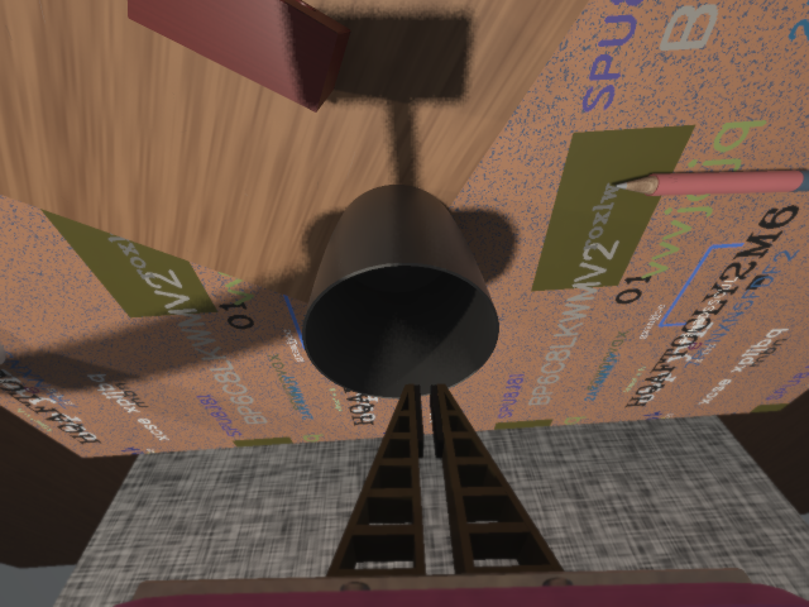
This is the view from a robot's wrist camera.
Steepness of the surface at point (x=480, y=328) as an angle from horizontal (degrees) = 89
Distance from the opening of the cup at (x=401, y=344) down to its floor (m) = 0.093
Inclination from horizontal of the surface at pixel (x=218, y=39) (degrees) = 0
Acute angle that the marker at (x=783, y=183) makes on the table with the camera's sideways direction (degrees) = 1
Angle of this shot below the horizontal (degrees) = 49
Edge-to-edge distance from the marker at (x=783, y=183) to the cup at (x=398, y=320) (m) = 0.104
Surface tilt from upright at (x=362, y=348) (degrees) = 1
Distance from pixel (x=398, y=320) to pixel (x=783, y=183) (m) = 0.263
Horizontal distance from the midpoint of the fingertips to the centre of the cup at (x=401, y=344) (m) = 0.021
